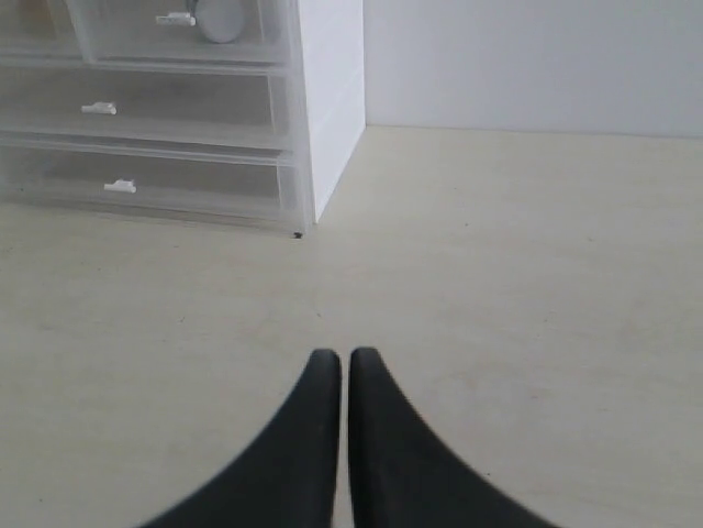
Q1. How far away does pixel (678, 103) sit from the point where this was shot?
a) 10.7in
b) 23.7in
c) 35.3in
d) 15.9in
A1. b) 23.7in

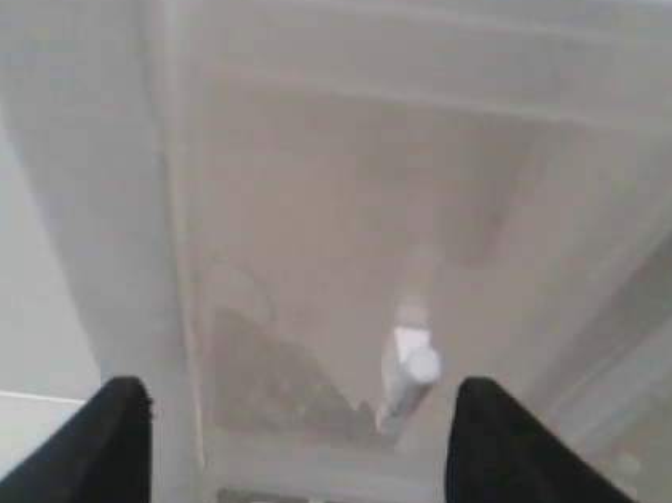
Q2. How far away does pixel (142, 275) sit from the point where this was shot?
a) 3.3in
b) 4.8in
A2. b) 4.8in

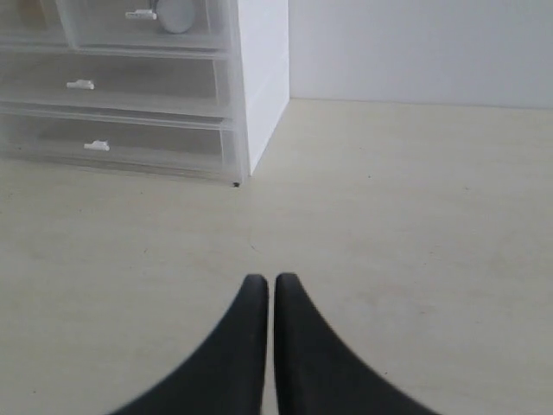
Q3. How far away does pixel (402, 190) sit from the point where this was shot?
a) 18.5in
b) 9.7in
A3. a) 18.5in

